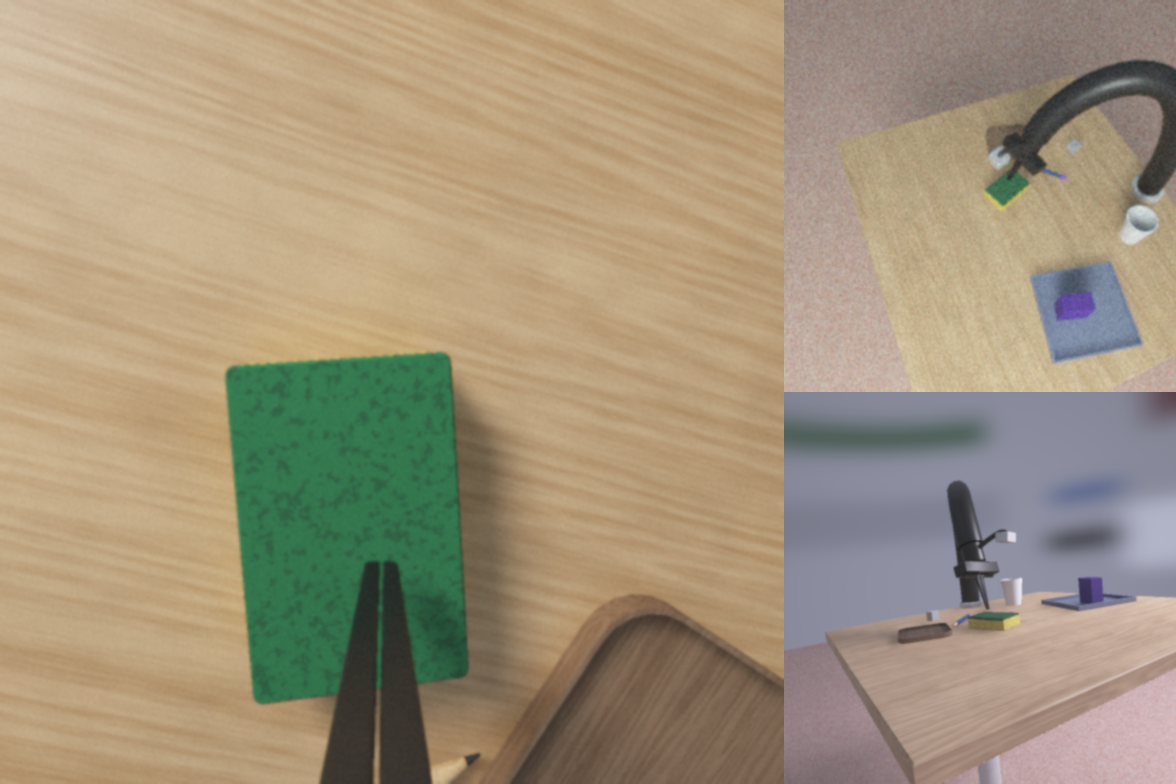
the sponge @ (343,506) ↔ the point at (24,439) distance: 12 centimetres.
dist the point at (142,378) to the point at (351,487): 9 centimetres.
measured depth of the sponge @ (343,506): 18 centimetres.
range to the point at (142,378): 20 centimetres.
